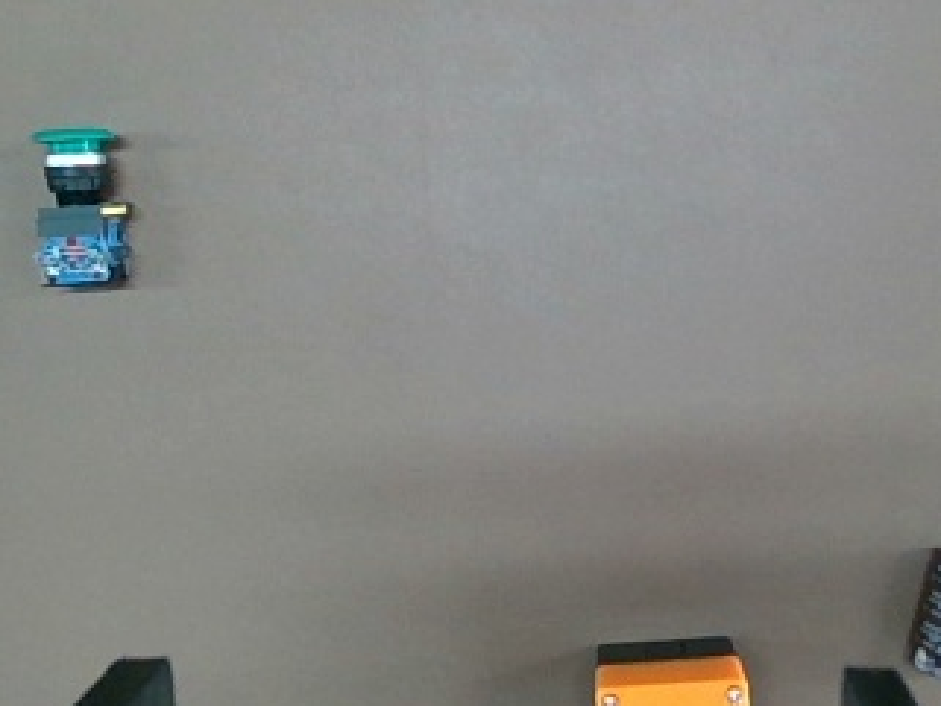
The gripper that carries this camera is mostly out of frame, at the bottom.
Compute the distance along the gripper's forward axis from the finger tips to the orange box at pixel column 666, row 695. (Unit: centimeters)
35.2 cm forward.

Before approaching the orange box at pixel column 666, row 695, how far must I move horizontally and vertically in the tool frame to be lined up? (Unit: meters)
Move 0.049 m to the right and 0.177 m down.

